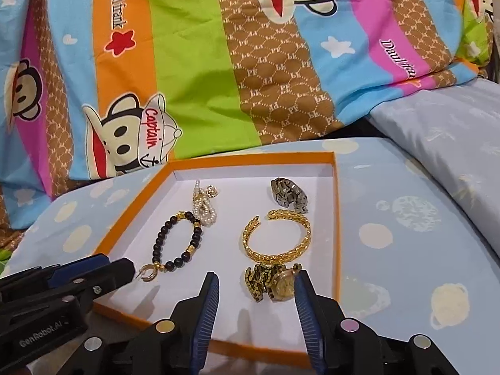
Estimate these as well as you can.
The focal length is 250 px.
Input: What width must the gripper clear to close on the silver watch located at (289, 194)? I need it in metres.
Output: 0.026 m
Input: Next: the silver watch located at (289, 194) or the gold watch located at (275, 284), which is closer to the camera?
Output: the gold watch
